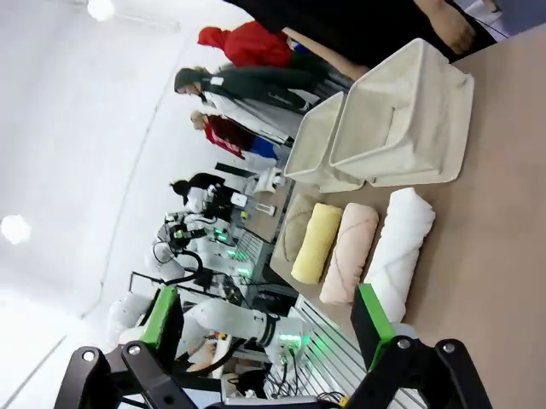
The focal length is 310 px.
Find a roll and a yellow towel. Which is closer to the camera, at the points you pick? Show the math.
Roll: at (359, 221), depth ≈ 61.1 cm
Yellow towel: at (322, 226), depth ≈ 77.8 cm
Depths: 61.1 < 77.8
Closer to the camera: roll
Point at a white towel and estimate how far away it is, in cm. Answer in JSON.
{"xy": [410, 216], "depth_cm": 45.4}
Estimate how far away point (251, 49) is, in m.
2.113
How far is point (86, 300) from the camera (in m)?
4.122
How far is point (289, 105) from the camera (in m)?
2.115
